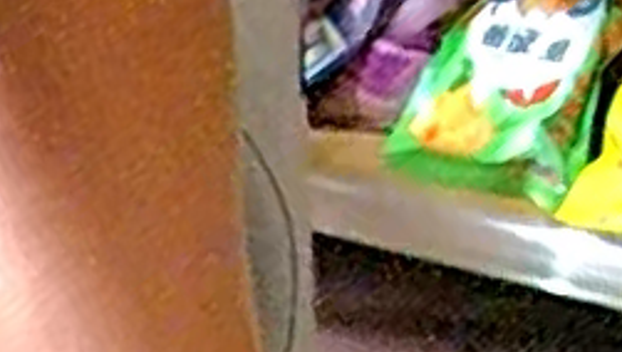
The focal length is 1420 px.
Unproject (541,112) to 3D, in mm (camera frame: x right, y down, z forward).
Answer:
(150, -41, 923)

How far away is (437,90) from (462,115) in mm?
36

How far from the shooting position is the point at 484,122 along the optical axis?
95.1 centimetres

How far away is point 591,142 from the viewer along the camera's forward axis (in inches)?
37.22

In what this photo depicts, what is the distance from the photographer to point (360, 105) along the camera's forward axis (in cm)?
107.3

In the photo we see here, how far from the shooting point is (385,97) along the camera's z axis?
3.445 ft

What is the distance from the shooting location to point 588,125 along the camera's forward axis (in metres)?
0.947

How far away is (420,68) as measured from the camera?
1021mm

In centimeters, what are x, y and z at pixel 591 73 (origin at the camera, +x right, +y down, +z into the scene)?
(18.5, -6.8, 93.2)

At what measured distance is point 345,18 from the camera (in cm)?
109.8

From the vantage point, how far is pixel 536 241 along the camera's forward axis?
0.976 m

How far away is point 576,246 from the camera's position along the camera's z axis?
959 millimetres

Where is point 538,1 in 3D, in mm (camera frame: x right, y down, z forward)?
(156, -120, 973)
